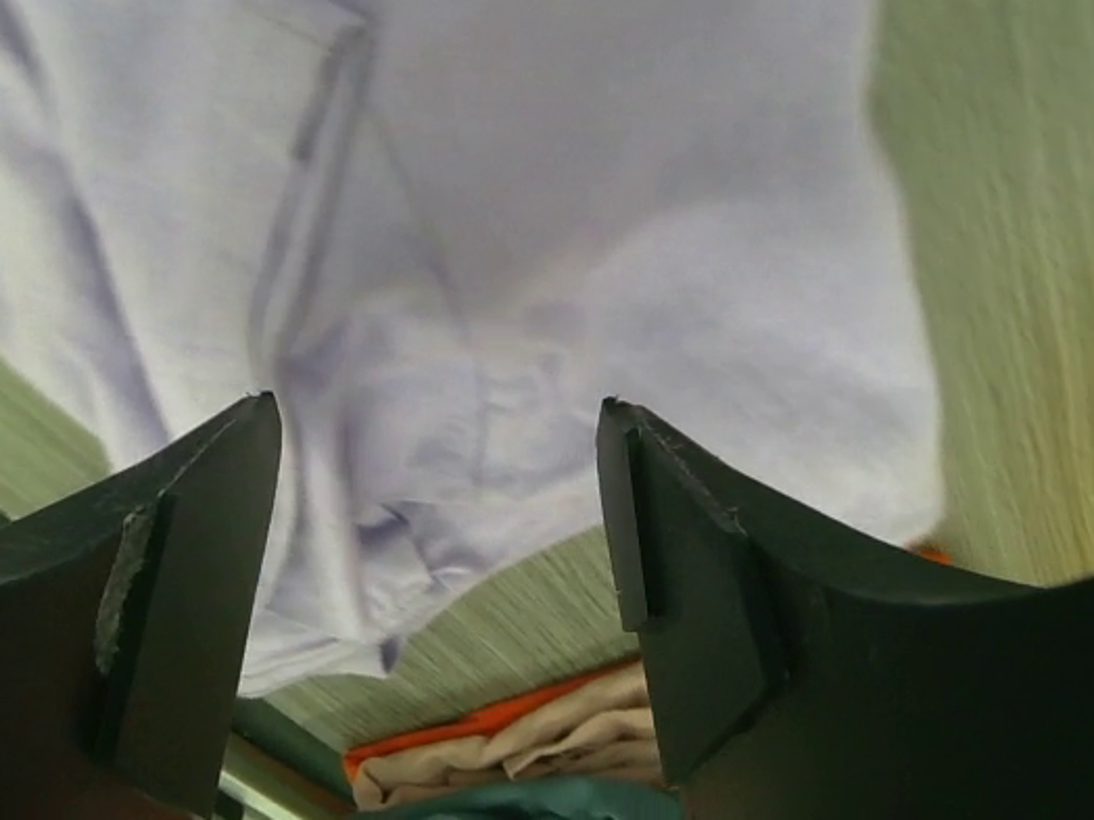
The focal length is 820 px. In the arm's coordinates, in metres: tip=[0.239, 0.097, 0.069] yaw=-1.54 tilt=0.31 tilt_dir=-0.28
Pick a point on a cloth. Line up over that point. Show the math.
Cloth: pixel (445, 132)
Spot straight below the gripper: (425, 286)
Offset right in the picture ~ 0.005 m
Offset up in the picture ~ 0.035 m
Picture right, in the arm's axes = (cos(yaw), sin(yaw)) = (cos(-1.54), sin(-1.54)) = (0.031, -1.000)
Picture up, in the arm's axes = (-sin(yaw), cos(yaw)) = (1.000, 0.031)
Move = offset right * picture right + offset up * picture up = 0.005 * (0.031, -1.000) + 0.035 * (1.000, 0.031) = (0.035, -0.004) m
Goal = tip + move = (0.239, 0.097) + (0.035, -0.004) = (0.274, 0.093) m
Length of the move = sqrt(0.035**2 + (-0.004)**2) = 0.035 m
Lined up already (within 0.02 m)? 0.035 >= 0.02, so no
